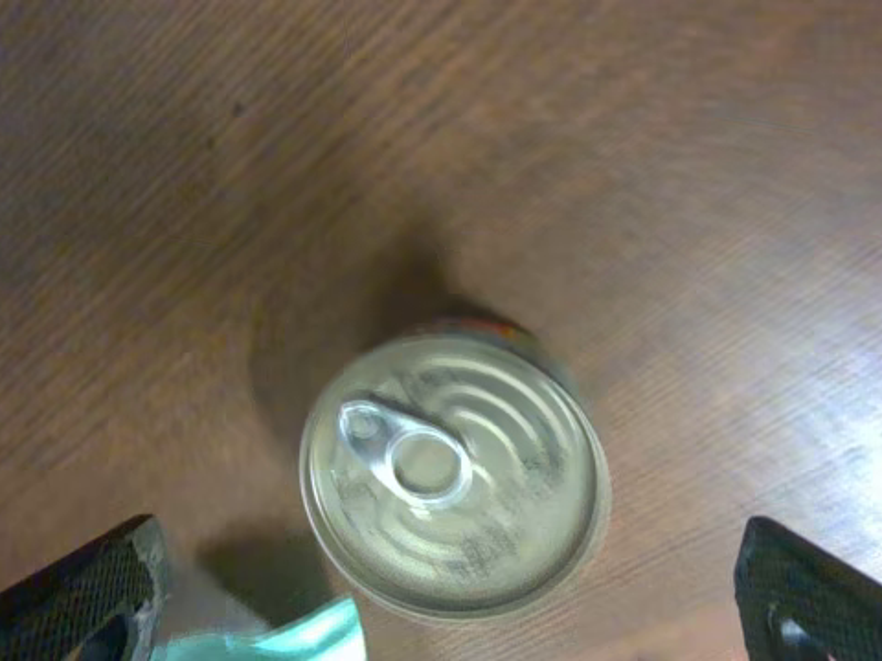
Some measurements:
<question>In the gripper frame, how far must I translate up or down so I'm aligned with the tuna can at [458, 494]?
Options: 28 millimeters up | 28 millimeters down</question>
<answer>28 millimeters down</answer>
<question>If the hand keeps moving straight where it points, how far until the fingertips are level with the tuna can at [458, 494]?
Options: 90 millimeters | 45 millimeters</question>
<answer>45 millimeters</answer>
